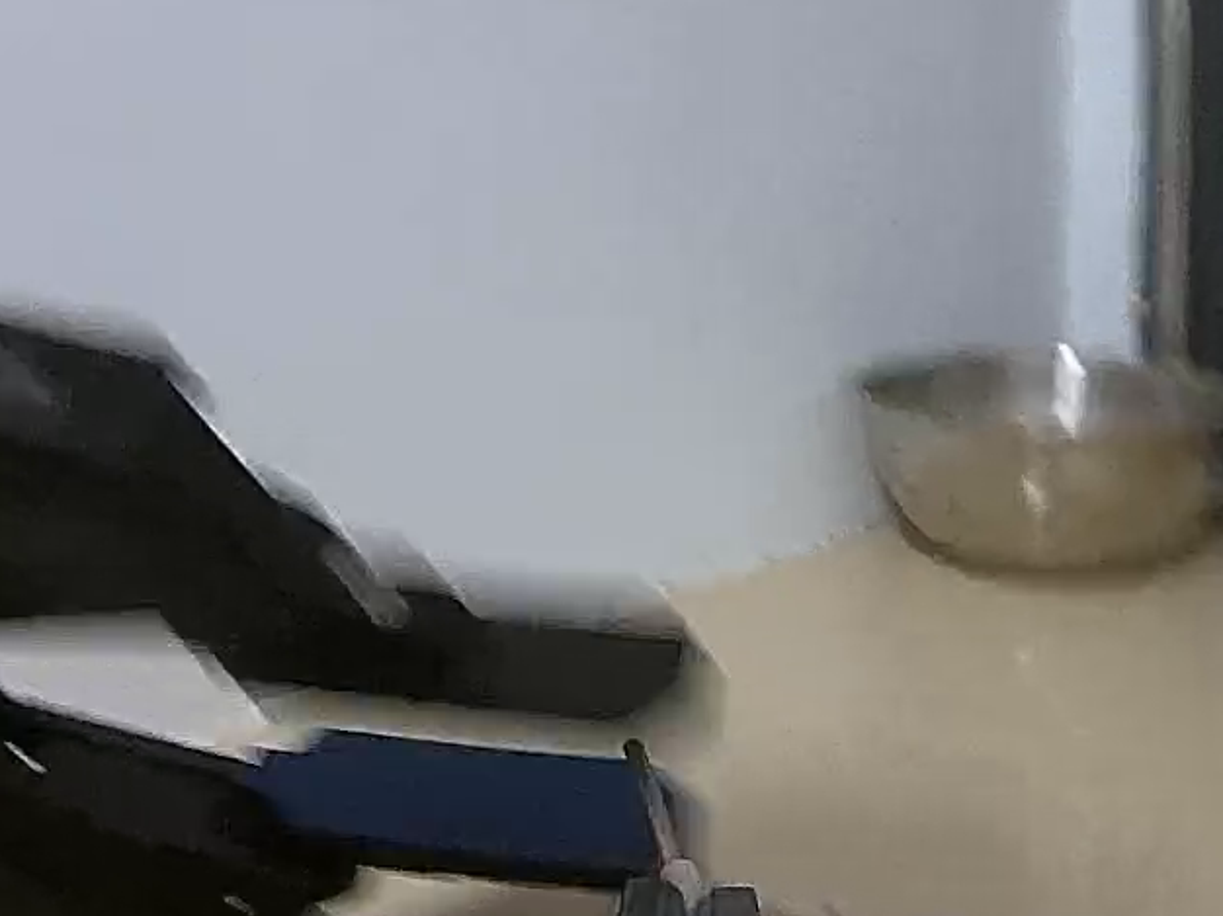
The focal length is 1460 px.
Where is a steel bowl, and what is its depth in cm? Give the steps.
Location: (1034, 463)
Edge pixels: (876, 469), (1217, 450)
Size in pixels = √((1217 − 876)² + (469 − 450)²) = 342 px
Physical size ≈ 19.7 cm
Depth = focal length × physical size / size in pixels = 1460 × 19.7 / 342 = 84.1 cm
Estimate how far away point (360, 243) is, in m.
0.63
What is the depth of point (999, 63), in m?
0.93
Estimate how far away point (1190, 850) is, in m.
0.49
